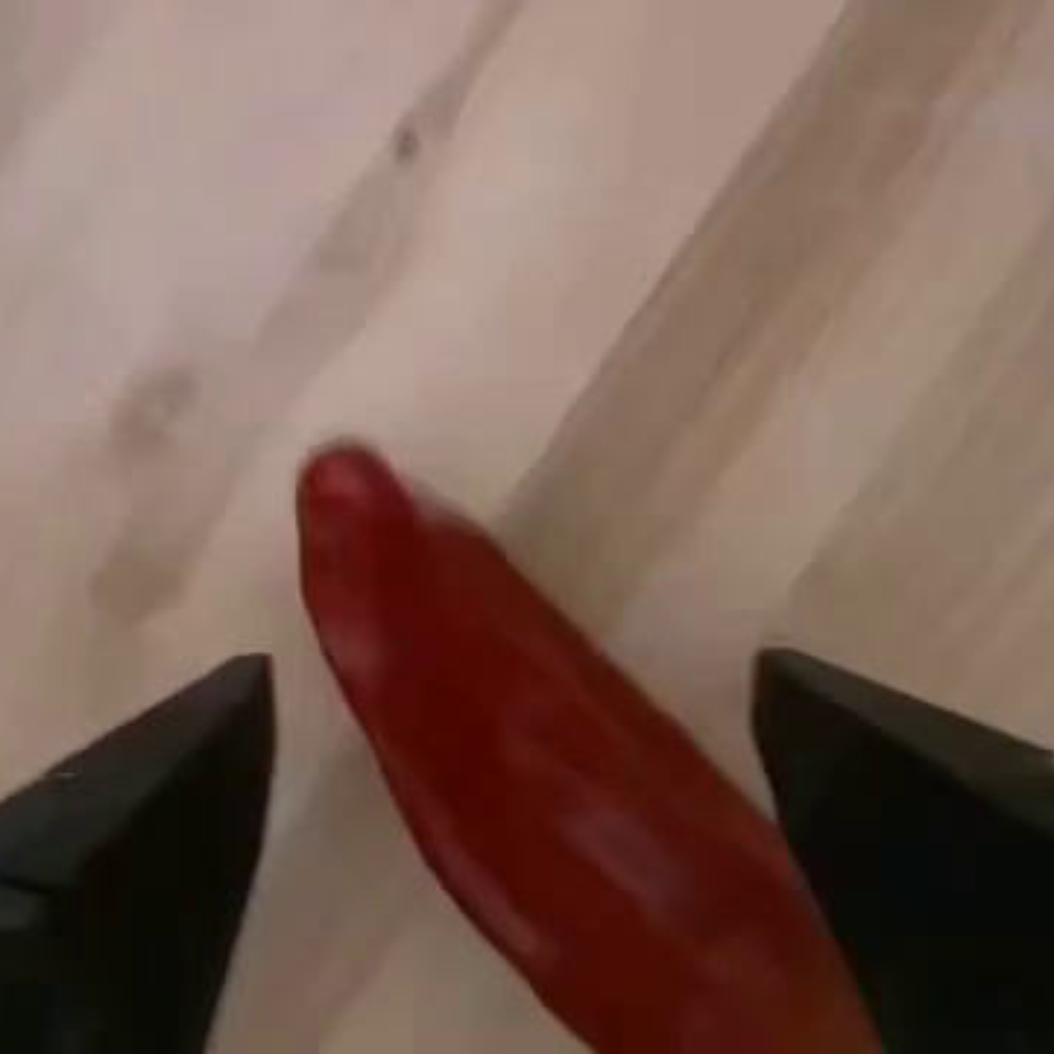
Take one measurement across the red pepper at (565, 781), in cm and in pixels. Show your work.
Physical span: about 3.7 cm
Opposite edges: (452, 892), (648, 702)
Span in the image = sqrt((648 - 452)^2 + (892 - 702)^2) = 273 px
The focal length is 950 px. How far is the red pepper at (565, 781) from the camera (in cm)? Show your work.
Distance = focal length * physical span / span in the image = 950 * 3.7 / 273 = 12.9 cm
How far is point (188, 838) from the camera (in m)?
0.081
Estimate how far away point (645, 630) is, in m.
0.155
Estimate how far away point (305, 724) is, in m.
0.153
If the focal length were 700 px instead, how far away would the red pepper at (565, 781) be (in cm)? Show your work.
Distance = focal length * physical span / span in the image = 700 * 3.7 / 273 = 9.5 cm
